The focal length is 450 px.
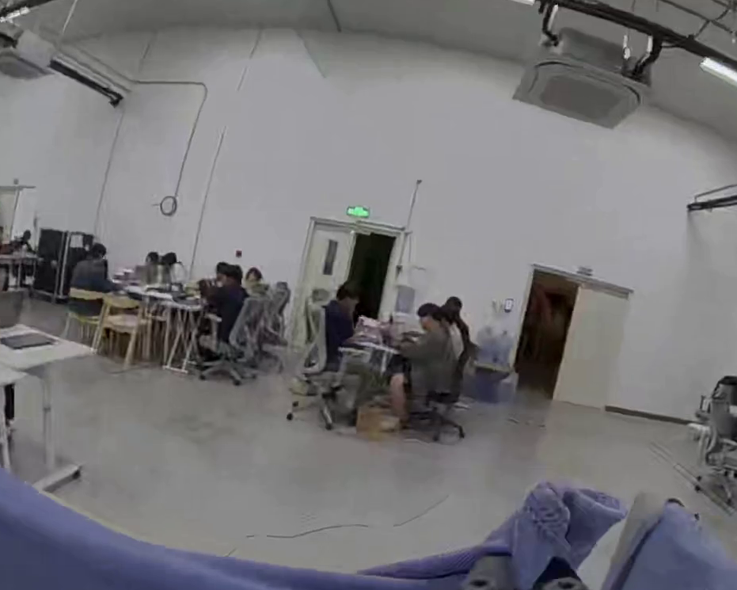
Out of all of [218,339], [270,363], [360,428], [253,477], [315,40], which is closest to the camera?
[253,477]

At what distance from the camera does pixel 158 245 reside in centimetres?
760.5

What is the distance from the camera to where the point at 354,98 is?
705.9 centimetres

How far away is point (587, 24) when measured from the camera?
4.571m

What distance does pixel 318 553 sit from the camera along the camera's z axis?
81.27 inches

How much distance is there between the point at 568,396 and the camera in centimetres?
651.9

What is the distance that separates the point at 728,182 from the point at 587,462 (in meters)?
5.896

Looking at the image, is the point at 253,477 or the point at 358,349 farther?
the point at 358,349

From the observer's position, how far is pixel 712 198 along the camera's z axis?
19.240 feet

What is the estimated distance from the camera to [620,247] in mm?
6345

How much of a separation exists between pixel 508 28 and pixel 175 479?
6624mm

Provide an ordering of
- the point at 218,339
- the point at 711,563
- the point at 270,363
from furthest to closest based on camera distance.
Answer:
the point at 270,363
the point at 218,339
the point at 711,563

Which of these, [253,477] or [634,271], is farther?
[634,271]

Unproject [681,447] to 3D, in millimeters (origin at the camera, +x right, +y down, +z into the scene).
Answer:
(4083, 1988, 4687)

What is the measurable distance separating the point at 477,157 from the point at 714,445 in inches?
207.88

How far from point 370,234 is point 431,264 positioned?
106.2 centimetres

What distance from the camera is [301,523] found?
233.4 centimetres

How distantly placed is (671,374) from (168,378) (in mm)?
7372

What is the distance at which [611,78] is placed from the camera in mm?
2920

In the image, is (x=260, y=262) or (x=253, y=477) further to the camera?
(x=260, y=262)

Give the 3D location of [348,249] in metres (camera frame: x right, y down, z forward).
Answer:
(-0.322, -0.709, 7.081)

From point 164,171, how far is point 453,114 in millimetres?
5030

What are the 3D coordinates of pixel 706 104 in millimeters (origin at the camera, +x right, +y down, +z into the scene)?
(4885, -3283, 5268)
